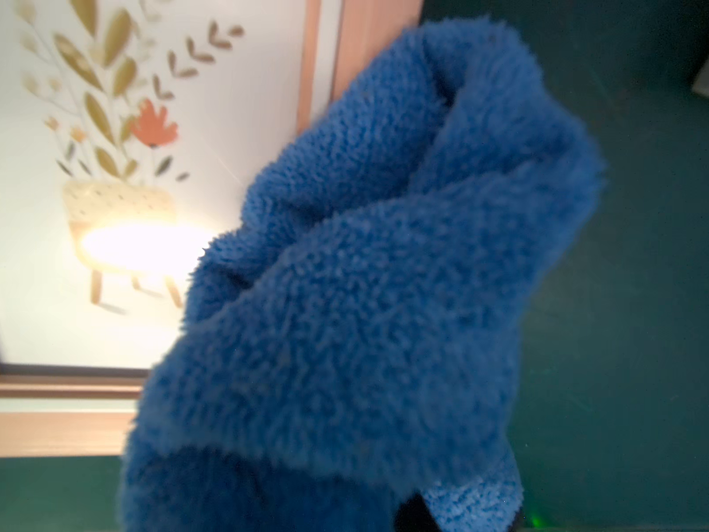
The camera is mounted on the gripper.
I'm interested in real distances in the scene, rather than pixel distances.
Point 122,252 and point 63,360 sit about 50 mm from each other.
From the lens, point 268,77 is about 83 mm away.
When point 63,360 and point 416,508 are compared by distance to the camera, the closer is point 416,508.
